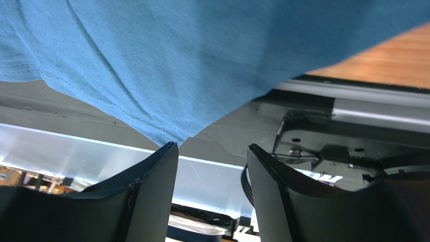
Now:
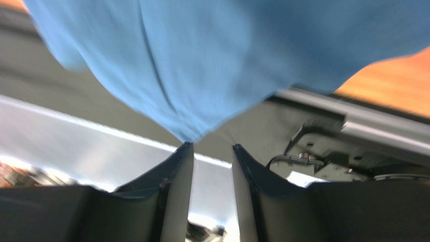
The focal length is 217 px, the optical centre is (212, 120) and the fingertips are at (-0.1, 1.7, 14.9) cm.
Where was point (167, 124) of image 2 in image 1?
[147, 133]
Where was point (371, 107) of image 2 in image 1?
[367, 86]
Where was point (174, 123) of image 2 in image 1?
[152, 130]
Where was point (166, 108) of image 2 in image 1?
[141, 116]
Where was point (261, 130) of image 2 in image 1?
[242, 129]
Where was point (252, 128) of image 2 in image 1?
[232, 128]
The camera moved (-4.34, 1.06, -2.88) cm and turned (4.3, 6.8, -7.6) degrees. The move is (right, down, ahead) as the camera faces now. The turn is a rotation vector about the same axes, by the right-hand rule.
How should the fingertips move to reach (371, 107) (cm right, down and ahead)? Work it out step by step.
In image 1: (367, 86)
Lens distortion: small
Corrected for the turn = (367, 86) rotated by (-4.3, -6.8, 7.6) degrees = (332, 122)
Parallax in x = 332 - 371 = -39 px
Pixels from centre = 332 - 212 = 120 px
Depth = (focal length × move right - pixels from centre × move ahead) / parallax = (217 × (-4.34) - 120 × (-2.88)) / (-39) = (-941.78 - (-345.6)) / (-39) = -596.18 / (-39) = 15.3 cm
Right of the camera ≈ 11.4 cm
Down from the camera ≈ -0.9 cm
Offset = (right, down, depth) - fingertips = (11.4, -0.9, 15.3) - (-0.1, 1.7, 14.9) = (11.5, -2.6, 0.4) cm
Between the fingers? no
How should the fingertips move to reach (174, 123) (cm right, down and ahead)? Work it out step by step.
In image 1: (152, 130)
Lens distortion: small
Corrected for the turn = (152, 130) rotated by (-4.3, -6.8, 7.6) degrees = (121, 137)
Parallax in x = 121 - 174 = -53 px
Pixels from centre = 121 - 212 = -91 px
Depth = (focal length × move right - pixels from centre × move ahead) / parallax = (217 × (-4.34) - (-91) × (-2.88)) / (-53) = (-941.78 - 262.08) / (-53) = -1203.86 / (-53) = 22.7 cm
Right of the camera = (x - centre x) × depth / focal length = (174 - 212) × 22.7 / 217 = -4.0 cm
Down from the camera = (y - centre y) × depth / focal length = (123 - 120) × 22.7 / 217 = 0.3 cm
Offset = (right, down, depth) - fingertips = (-4.0, 0.3, 22.7) - (-0.1, 1.7, 14.9) = (-3.9, -1.4, 7.8) cm
Between the fingers? no
